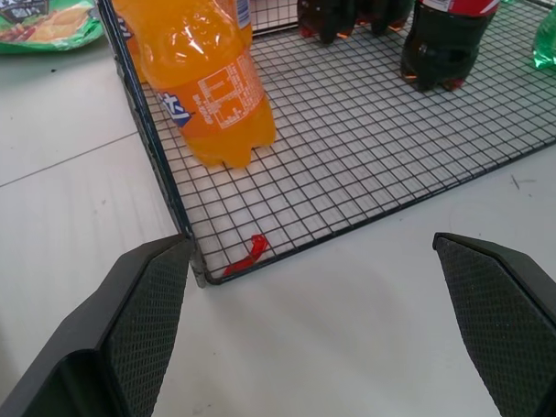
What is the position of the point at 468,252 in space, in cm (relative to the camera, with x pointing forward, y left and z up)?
(8.7, -4.6, -1.1)

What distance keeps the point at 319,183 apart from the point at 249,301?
3.77 inches

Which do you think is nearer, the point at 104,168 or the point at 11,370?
the point at 11,370

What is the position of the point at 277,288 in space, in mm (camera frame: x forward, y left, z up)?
(198, 1, -44)

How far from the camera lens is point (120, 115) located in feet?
0.959

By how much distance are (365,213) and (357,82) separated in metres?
0.154

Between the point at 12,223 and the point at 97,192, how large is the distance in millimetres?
55

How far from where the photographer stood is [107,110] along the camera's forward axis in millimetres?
297

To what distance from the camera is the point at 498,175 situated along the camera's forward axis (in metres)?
0.248

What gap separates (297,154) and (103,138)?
147mm

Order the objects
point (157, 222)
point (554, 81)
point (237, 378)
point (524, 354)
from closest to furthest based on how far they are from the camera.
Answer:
point (524, 354) < point (237, 378) < point (157, 222) < point (554, 81)

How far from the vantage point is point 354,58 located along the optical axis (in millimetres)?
353

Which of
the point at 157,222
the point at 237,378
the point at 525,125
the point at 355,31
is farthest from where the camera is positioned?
the point at 355,31

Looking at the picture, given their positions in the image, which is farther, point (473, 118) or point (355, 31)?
point (355, 31)

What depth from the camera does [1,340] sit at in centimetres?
18.5

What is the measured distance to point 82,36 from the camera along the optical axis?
343 mm

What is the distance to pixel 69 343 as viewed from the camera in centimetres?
5.9

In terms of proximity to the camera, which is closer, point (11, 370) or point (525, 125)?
point (11, 370)

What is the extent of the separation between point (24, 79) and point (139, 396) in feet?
1.184

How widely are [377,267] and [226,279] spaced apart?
0.085 metres

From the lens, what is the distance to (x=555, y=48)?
12.56 inches

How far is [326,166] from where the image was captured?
25.8 cm

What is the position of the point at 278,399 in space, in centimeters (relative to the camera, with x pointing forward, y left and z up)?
(16.1, 0.0, -8.5)
